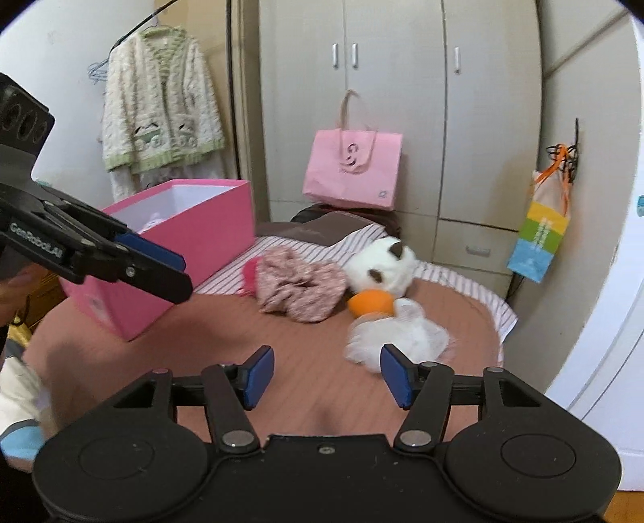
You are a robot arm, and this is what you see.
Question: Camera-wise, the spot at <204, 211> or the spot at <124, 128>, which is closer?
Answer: spot at <204, 211>

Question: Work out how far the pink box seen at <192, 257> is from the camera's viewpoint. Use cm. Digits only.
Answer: 37.4

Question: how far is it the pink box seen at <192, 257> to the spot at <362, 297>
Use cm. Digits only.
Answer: 23.0

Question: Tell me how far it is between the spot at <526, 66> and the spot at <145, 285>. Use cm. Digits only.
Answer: 117.2

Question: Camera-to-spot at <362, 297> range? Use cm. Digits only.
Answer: 31.9

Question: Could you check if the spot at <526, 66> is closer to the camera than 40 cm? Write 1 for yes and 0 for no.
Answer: 0

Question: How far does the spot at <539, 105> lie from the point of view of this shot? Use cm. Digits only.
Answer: 68.5

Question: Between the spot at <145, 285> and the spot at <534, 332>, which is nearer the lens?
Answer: spot at <145, 285>

